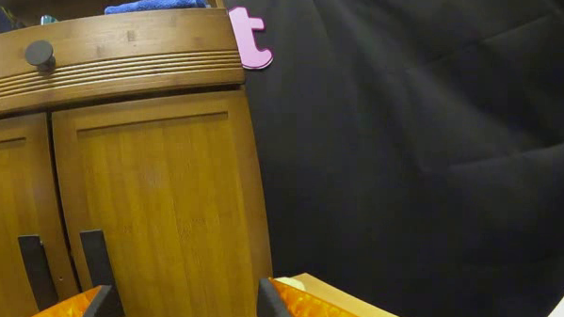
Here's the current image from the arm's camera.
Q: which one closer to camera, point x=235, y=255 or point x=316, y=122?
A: point x=235, y=255
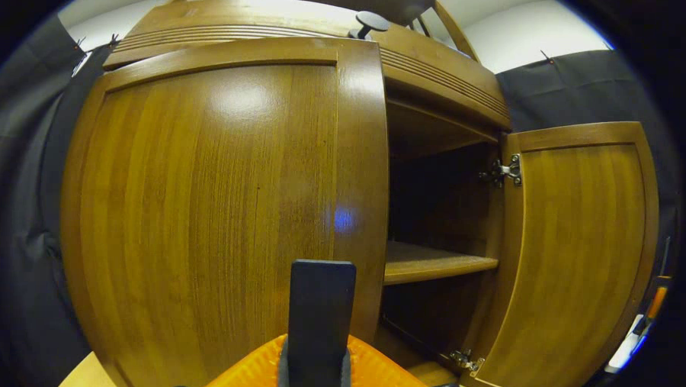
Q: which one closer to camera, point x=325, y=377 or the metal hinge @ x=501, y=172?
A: point x=325, y=377
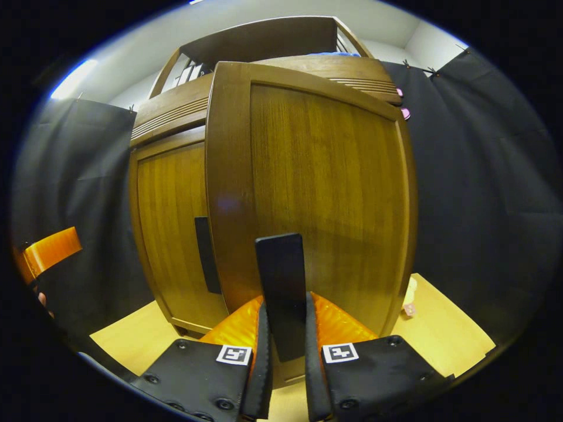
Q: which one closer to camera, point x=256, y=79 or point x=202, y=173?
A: point x=256, y=79
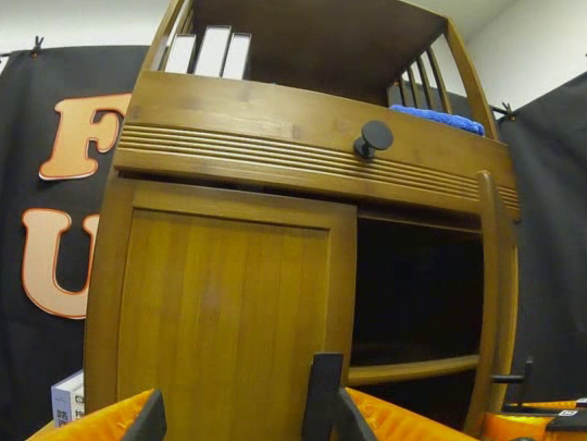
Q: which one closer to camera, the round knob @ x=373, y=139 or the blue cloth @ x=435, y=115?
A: the round knob
